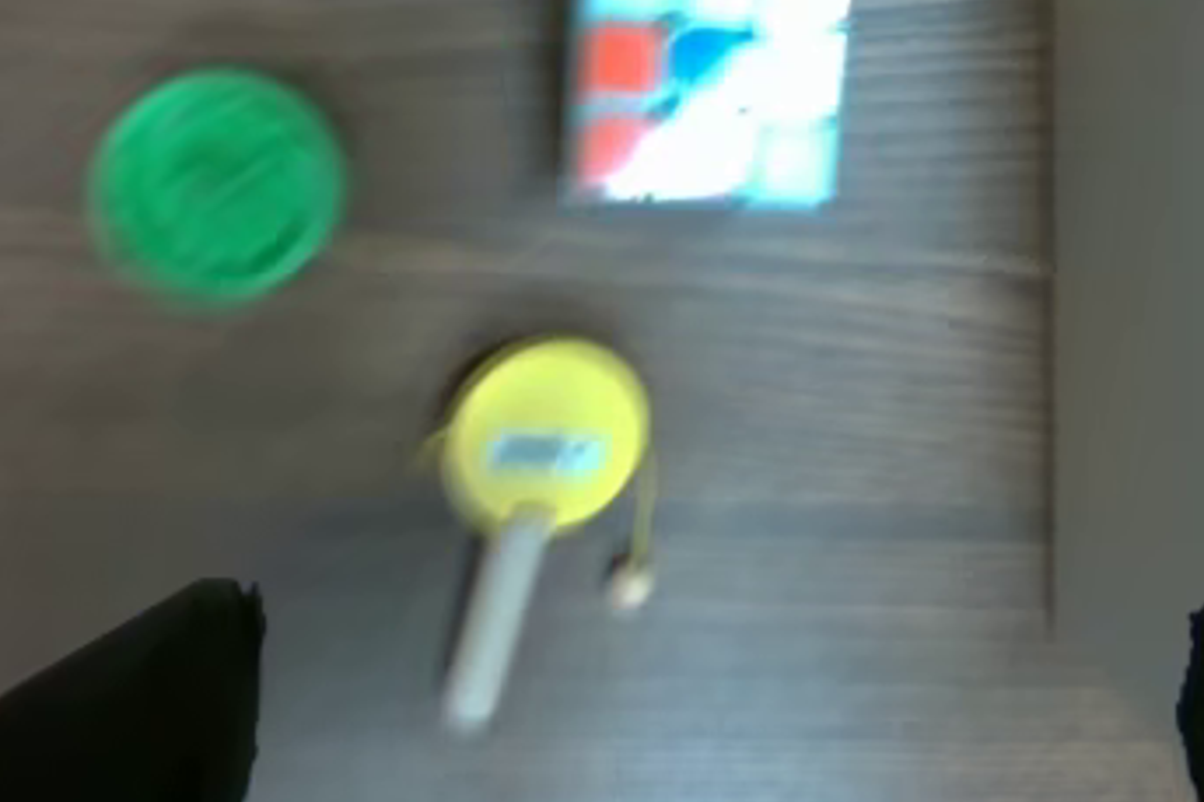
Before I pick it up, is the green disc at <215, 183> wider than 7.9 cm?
No.
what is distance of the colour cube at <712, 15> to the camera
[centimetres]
24.1 cm.
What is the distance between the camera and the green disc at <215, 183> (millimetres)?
262 mm.
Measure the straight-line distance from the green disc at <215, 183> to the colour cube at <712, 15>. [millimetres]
122 mm.
